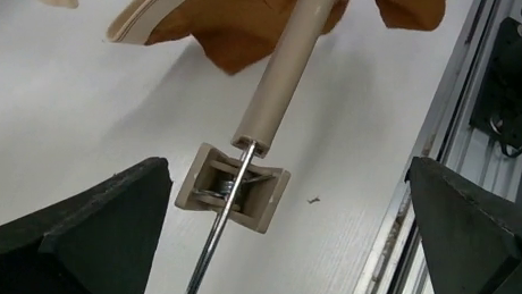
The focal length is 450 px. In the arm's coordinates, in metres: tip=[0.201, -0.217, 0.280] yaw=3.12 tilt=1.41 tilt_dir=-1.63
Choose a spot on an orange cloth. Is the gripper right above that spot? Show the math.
Orange cloth: pixel (236, 15)
Spot straight below the gripper: (226, 288)
Error right in the image ≈ -0.018 m, ignoring height (the point only appears right of the landing spot because of the viewpoint)
Error up in the image ≈ 0.215 m
Image right, in the arm's axes = (cos(yaw), sin(yaw)) = (cos(3.12), sin(3.12)) = (-1.000, 0.022)
Image up, in the arm's axes = (-sin(yaw), cos(yaw)) = (-0.022, -1.000)
Move = error right × image right + error up × image up = -0.018 × (-1.000, 0.022) + 0.215 × (-0.022, -1.000) = (0.013, -0.215) m
Goal = tip + move = (0.201, -0.217) + (0.013, -0.215) = (0.214, -0.432) m
Distance to move = √(0.013² + (-0.215)²) = 0.215 m
Lined up (within 0.02 m)? 0.215 ≥ 0.02, so no
